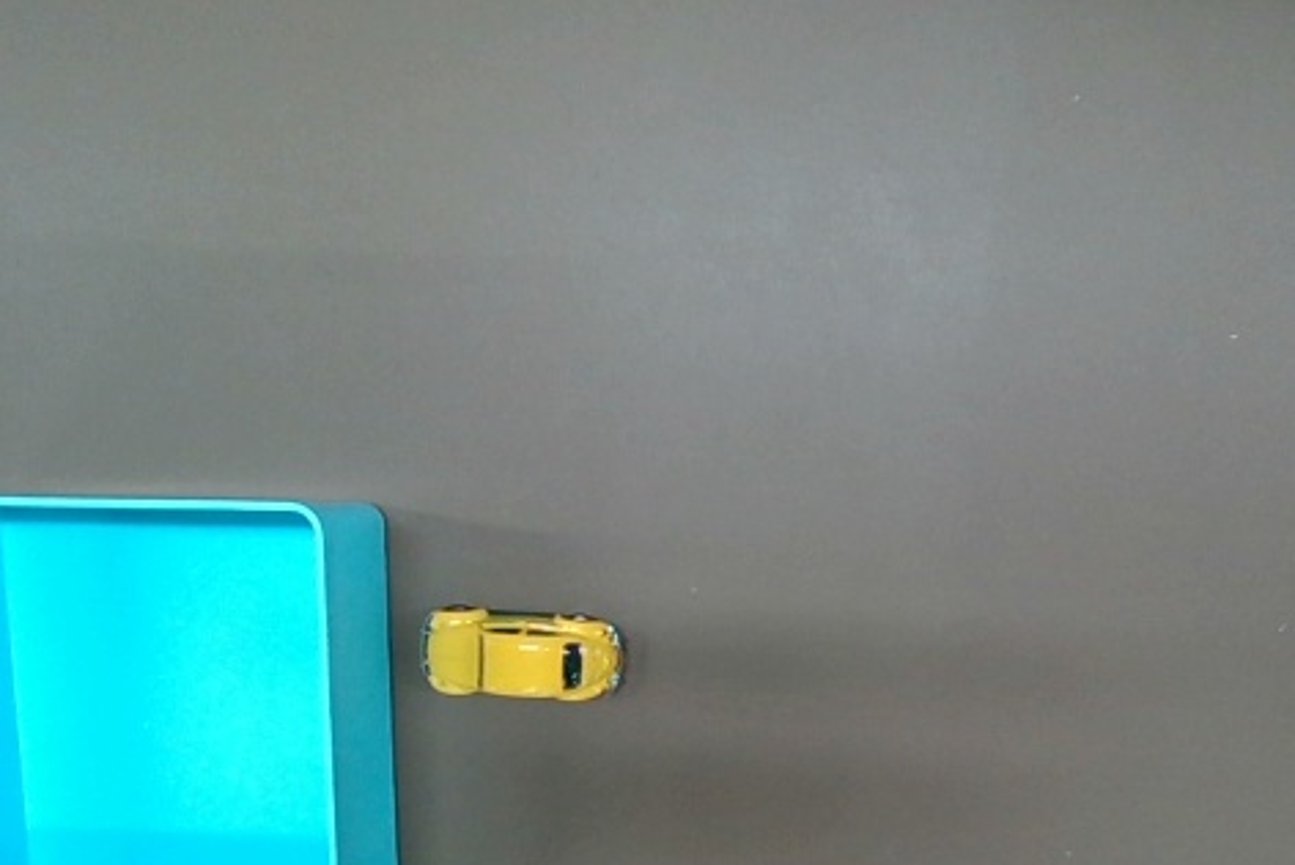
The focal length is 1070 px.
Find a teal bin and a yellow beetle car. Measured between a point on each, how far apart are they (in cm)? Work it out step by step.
Teal bin: pixel (144, 778), depth ≈ 62.5 cm
Yellow beetle car: pixel (528, 654), depth ≈ 57.7 cm
Offset in the image plane ≈ 25.3 cm
Depth offset = 62.5 − 57.7 = 4.8 cm
Total distance = √(offset in the image plane² + depth offset²) = √(25.3² + 4.8²) = 25.8 cm
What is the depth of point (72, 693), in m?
0.619
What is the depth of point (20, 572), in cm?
61.0
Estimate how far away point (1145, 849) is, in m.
0.620
